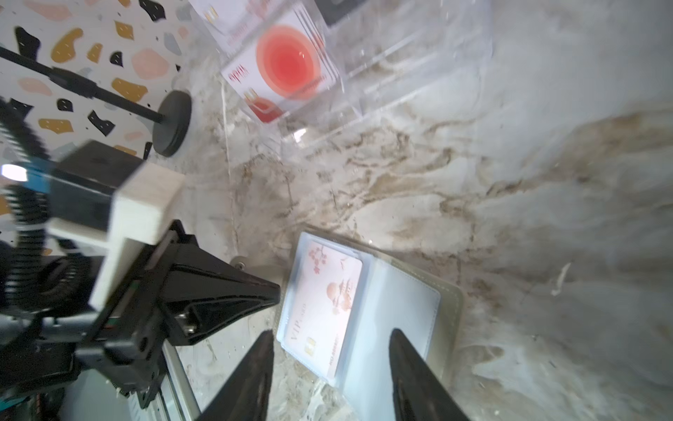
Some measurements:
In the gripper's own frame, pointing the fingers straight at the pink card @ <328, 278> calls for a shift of 0.4cm to the left and 4.4cm down.
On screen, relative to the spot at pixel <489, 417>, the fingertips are higher.
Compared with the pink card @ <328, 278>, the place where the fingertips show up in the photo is lower.
